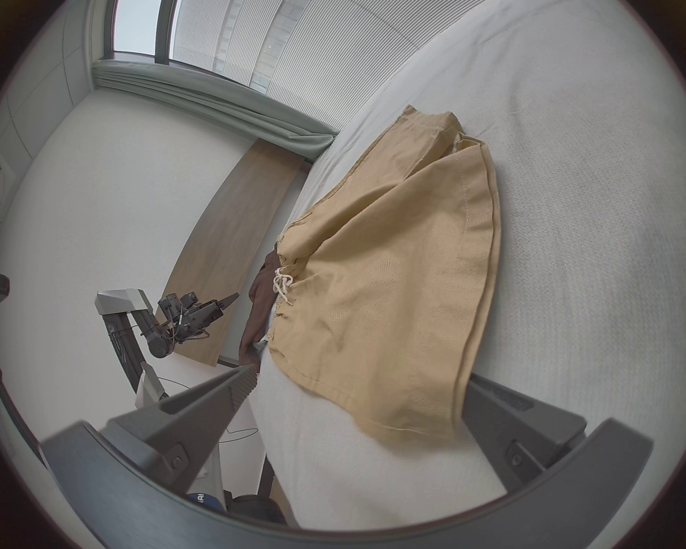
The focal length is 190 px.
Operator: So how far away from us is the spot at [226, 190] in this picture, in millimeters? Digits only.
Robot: 1010
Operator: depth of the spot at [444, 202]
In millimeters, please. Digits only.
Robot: 134
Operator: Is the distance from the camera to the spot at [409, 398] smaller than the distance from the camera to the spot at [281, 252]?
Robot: Yes
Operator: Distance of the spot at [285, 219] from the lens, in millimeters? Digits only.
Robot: 1180
